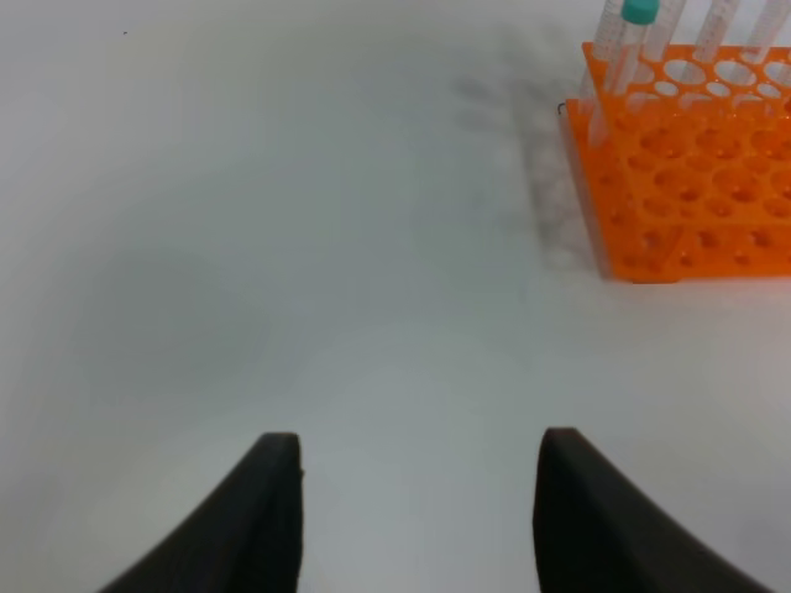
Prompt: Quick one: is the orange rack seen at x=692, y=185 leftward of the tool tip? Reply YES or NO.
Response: NO

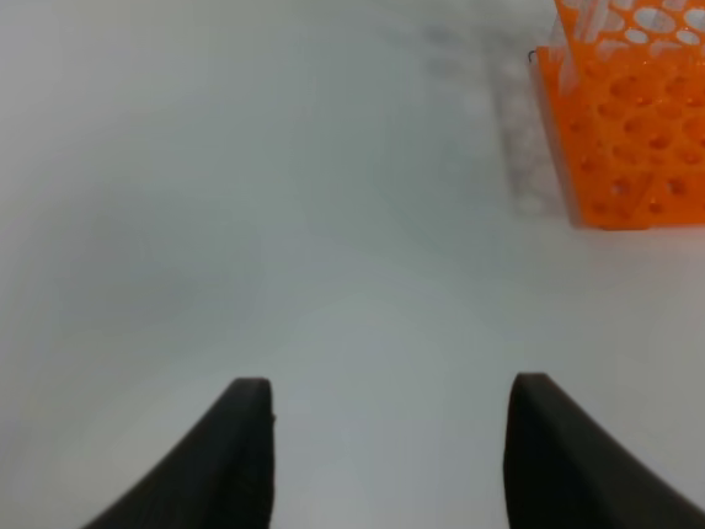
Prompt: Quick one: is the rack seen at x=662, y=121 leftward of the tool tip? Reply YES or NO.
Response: NO

